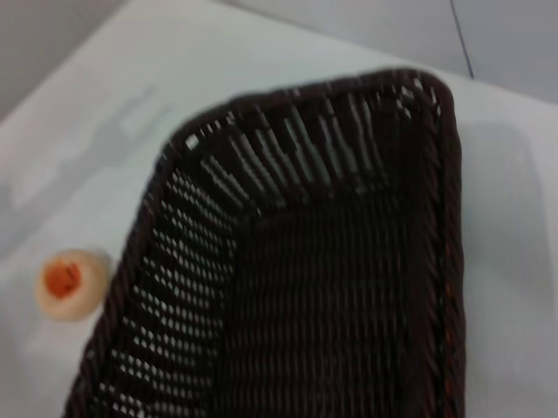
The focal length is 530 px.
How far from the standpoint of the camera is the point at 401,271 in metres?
0.394
